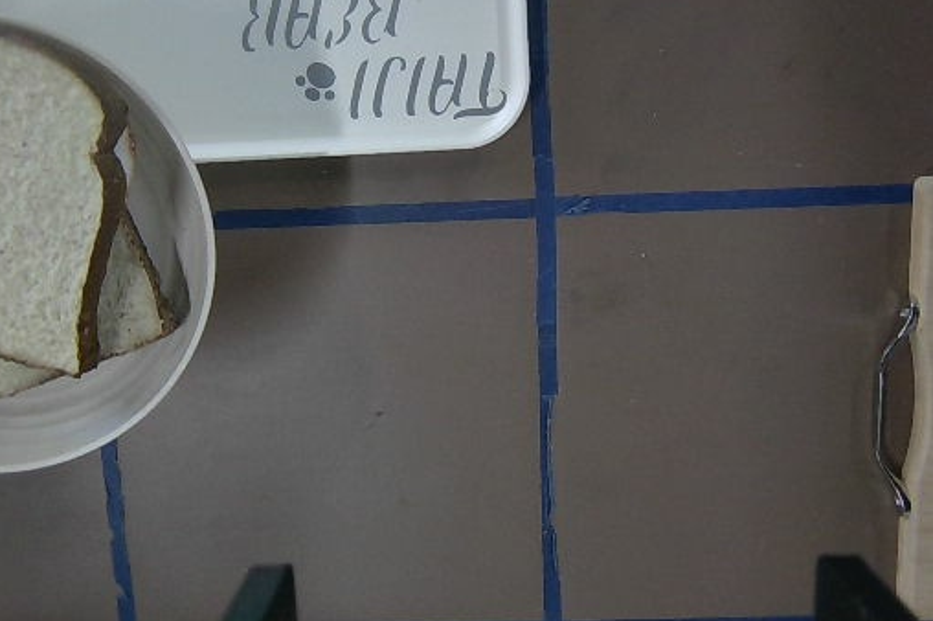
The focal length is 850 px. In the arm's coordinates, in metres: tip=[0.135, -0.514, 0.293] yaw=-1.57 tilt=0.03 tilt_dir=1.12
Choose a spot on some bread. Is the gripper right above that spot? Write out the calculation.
Bread: pixel (11, 175)
Where the gripper would land: (528, 332)
Offset right in the image ~ -0.197 m
Offset up in the image ~ 0.085 m
Image right, in the arm's axes = (cos(yaw), sin(yaw)) = (cos(-1.57), sin(-1.57)) = (0.001, -1.000)
Image up, in the arm's axes = (-sin(yaw), cos(yaw)) = (1.000, 0.001)
Move = offset right * image right + offset up * image up = -0.197 * (0.001, -1.000) + 0.085 * (1.000, 0.001) = (0.085, 0.197) m
Target = tip + move = (0.135, -0.514) + (0.085, 0.197) = (0.220, -0.317) m
Distance to move = sqrt(0.085**2 + 0.197**2) = 0.215 m
Lined up (within 0.02 m)? 0.215 >= 0.02, so no
